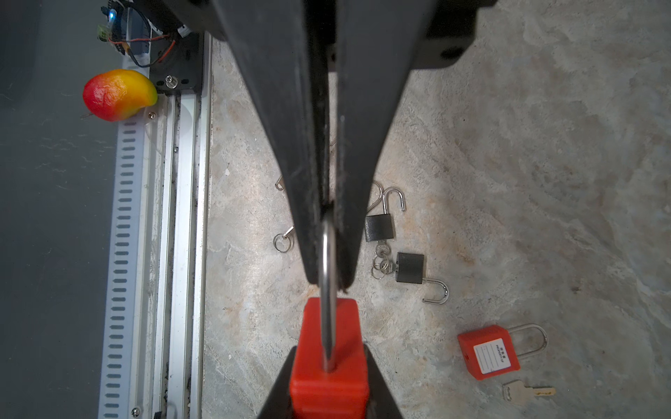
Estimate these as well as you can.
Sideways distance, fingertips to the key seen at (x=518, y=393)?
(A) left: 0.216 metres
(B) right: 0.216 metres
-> (B)
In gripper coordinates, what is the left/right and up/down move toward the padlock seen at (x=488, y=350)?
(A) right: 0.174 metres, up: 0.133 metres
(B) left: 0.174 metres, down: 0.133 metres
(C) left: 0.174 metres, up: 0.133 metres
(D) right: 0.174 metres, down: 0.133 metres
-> (D)
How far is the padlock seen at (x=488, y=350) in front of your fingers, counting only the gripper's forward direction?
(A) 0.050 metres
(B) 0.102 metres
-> (B)
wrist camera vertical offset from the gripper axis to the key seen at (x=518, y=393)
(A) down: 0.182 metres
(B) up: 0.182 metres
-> (A)
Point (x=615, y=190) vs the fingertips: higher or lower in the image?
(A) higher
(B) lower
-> (A)
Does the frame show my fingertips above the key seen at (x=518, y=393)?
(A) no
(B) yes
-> (B)
